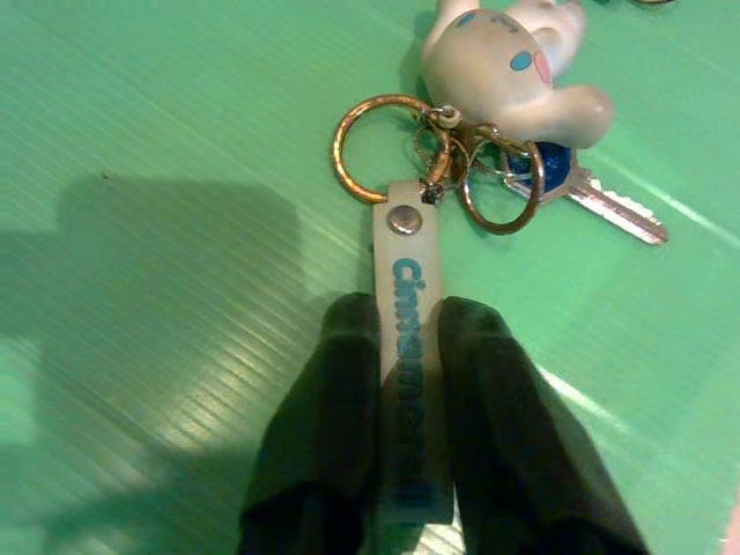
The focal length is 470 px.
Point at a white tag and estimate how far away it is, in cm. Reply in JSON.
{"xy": [414, 474], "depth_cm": 8.6}
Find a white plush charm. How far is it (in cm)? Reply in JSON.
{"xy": [491, 63], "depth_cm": 10.1}
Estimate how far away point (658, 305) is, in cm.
11.5
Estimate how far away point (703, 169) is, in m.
0.129
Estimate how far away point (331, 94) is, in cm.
12.0
